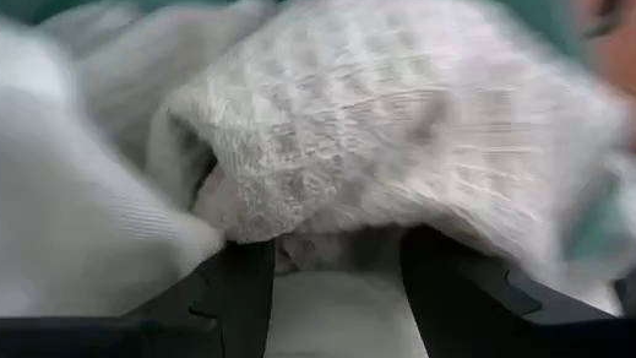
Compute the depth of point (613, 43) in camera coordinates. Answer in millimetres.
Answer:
226 millimetres
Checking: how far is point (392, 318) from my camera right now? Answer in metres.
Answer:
0.108 metres
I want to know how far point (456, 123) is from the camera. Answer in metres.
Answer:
0.090 metres
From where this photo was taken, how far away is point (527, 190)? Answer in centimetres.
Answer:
9.1 centimetres
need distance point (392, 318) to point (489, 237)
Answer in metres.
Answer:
0.038 metres
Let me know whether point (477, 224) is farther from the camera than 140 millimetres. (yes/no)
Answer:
no
